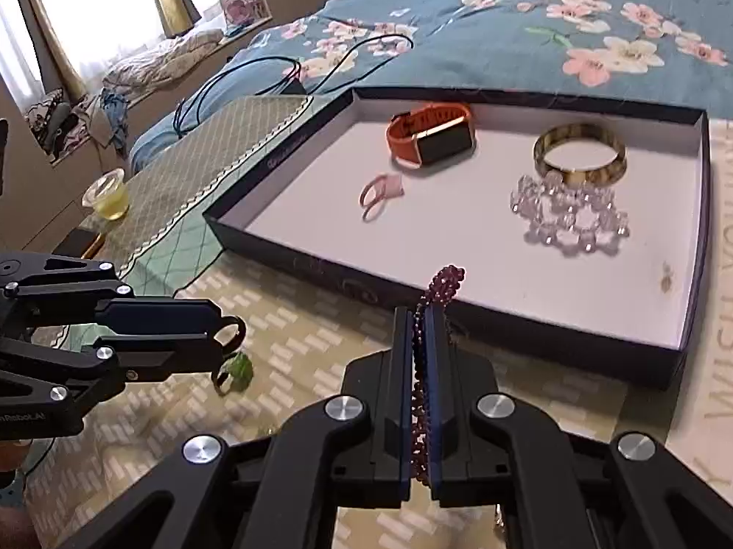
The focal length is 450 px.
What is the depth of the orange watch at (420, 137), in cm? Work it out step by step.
Physical size ≈ 6.2 cm
Edges: (389, 148), (471, 120)
Apparent size = sqrt((471 - 389)^2 + (148 - 120)^2) = 87 px
Depth = focal length * physical size / apparent size = 450 * 6.2 / 87 = 32.1 cm
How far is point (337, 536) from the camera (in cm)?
14.4
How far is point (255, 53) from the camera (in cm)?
105.4
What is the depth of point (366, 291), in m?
0.23
